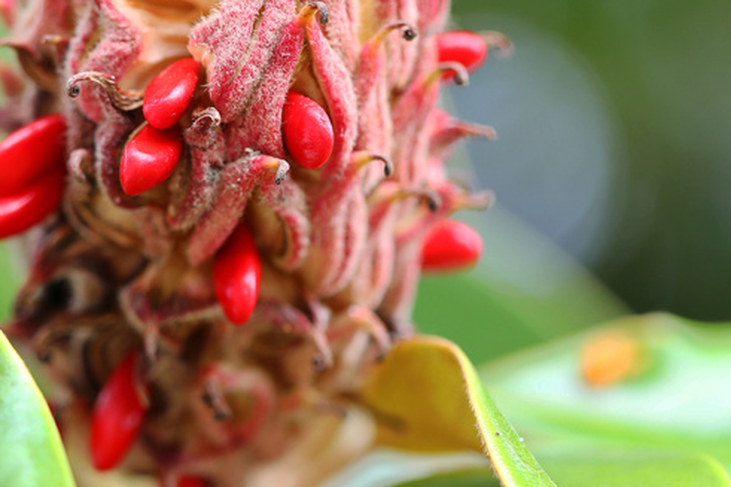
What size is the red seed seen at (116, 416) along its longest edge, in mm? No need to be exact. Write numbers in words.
Thirteen millimetres.
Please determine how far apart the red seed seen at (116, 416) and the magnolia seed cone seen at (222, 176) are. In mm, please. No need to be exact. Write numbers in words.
Thirty-two millimetres.
